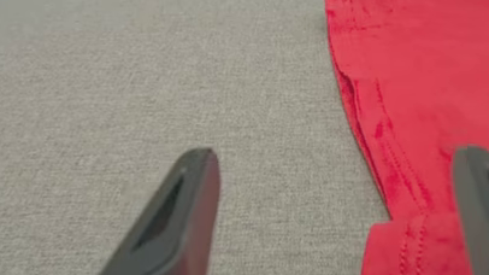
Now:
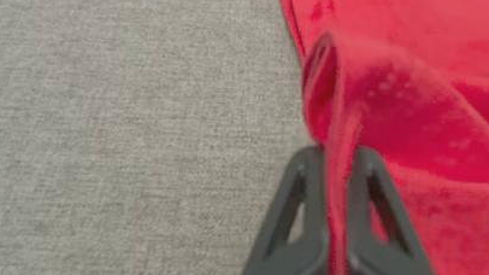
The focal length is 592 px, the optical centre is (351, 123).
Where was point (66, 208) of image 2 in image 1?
out of view
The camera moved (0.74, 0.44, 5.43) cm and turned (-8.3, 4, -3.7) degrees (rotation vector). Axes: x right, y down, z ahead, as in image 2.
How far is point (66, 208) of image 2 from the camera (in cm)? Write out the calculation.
In image 1: out of view, so can't triangulate
Depth ~ 15.1 cm
